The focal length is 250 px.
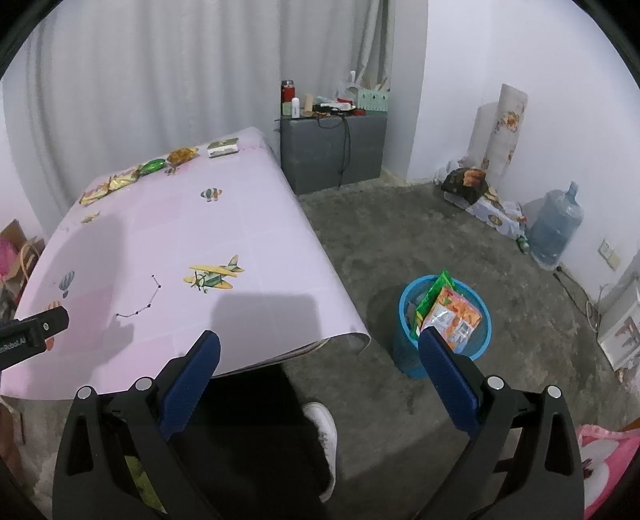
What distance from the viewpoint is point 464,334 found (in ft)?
1.645

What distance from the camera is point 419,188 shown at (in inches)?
53.46

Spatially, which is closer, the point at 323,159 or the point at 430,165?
the point at 323,159

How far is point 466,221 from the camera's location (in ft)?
3.738

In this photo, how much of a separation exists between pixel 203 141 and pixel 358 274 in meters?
0.973

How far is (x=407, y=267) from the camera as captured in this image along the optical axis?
2.994 feet

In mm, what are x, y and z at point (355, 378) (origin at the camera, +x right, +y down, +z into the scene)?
(107, 317, 633)

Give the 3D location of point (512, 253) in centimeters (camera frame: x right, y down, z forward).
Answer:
(101.0, -6.0, 98.2)

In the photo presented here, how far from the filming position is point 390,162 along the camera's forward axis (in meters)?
1.396

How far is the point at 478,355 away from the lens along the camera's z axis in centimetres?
43.7

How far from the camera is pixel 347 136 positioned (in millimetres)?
1115

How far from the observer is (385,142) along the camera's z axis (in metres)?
1.334

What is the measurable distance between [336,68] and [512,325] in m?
1.561

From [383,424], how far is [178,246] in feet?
2.043

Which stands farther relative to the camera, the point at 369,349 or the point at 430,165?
the point at 430,165

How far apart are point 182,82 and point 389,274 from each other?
49.20 inches

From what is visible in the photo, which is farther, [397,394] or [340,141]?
[340,141]

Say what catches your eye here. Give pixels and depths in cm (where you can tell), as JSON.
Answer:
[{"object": "grey cabinet", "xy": [331, 155], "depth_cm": 115.8}, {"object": "orange snack bag", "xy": [451, 315], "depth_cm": 51.4}, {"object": "large water bottle", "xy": [555, 228]}, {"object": "white shoe", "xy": [325, 423], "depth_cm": 48.8}, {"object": "grey floor", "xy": [439, 240], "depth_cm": 102.7}, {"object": "green packet", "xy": [433, 290], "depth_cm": 56.0}]
